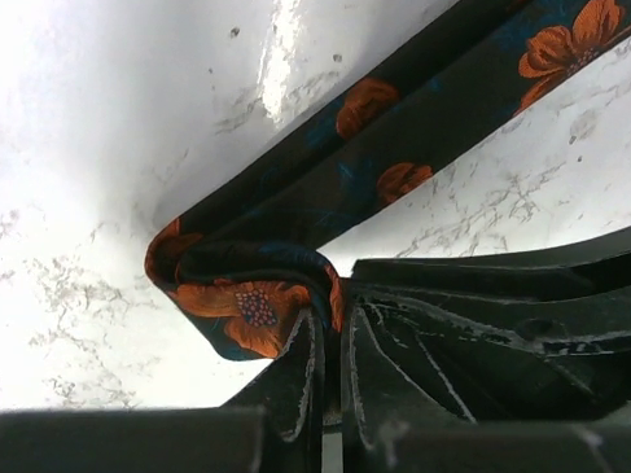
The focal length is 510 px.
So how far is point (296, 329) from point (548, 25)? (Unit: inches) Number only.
4.7
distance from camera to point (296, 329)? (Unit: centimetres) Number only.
12.9
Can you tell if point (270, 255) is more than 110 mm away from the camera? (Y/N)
Y
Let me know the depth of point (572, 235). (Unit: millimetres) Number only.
236
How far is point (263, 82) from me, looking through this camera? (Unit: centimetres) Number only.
15.0
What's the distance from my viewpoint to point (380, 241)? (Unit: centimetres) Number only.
20.3
